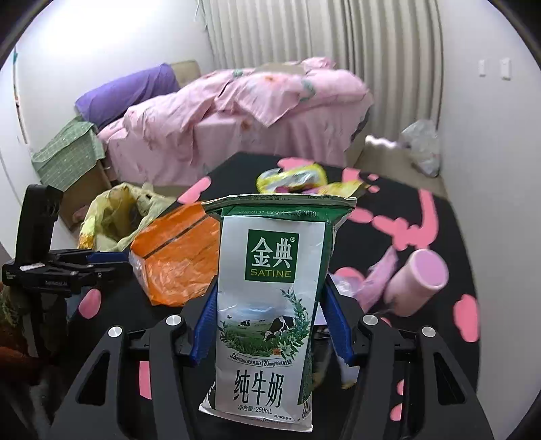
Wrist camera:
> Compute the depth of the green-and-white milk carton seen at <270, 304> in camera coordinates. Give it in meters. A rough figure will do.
0.09 m.
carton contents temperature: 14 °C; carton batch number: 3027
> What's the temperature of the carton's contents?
14 °C
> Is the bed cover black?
No, the bed cover is pink.
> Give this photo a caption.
A gripper holds a green-and-white carton above a dark rug with pink spots in a bedroom.
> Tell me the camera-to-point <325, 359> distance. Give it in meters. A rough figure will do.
0.15 m.
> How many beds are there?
There is one bed.
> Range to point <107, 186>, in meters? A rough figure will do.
1.44 m.
